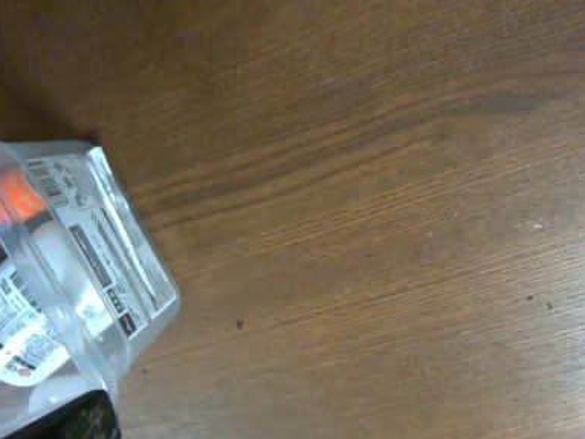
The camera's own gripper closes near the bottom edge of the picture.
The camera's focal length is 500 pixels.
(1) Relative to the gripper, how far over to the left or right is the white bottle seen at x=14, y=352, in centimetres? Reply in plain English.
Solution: To line the gripper up with the white bottle seen at x=14, y=352, it needs to move 18.9cm to the left.
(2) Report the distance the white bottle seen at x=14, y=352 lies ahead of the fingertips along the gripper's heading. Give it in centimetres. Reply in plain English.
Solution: Looking down the gripper's axis, the fingertips are behind the white bottle seen at x=14, y=352 by 14.8cm.
